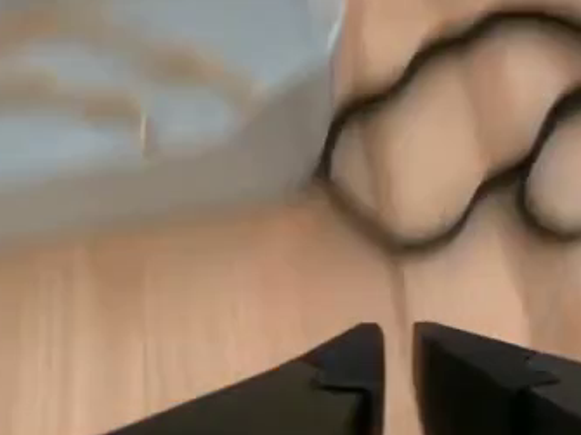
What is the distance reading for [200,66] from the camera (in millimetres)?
255

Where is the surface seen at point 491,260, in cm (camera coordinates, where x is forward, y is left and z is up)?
(21.0, -7.8, -1.7)

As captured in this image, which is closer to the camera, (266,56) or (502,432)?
(502,432)

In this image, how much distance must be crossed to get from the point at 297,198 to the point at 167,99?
7.3cm

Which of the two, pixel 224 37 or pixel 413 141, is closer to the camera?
pixel 413 141

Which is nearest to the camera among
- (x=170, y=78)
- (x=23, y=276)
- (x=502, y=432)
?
(x=502, y=432)

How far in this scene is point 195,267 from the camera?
219 millimetres

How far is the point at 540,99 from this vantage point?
0.777 feet

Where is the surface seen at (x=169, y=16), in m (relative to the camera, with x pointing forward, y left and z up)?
(0.269, 0.055, 0.093)

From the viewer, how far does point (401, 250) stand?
0.215 meters

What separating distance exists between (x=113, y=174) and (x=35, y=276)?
2.19 inches

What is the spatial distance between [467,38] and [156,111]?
0.141m

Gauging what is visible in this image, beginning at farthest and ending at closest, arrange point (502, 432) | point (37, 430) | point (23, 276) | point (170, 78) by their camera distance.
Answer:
1. point (170, 78)
2. point (23, 276)
3. point (37, 430)
4. point (502, 432)

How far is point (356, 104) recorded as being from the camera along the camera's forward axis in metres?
0.243

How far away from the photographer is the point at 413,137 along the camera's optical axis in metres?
0.234

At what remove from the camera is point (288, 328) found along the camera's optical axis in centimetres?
20.7

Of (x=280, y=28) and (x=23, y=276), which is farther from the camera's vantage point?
(x=280, y=28)

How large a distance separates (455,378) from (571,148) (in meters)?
0.189

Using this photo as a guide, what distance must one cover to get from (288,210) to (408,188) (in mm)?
49

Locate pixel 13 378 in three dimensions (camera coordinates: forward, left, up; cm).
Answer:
(20.8, 10.0, -5.8)

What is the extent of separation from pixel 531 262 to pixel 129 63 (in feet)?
0.629

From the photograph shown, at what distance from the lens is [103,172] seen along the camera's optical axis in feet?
0.666

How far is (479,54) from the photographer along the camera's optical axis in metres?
0.248
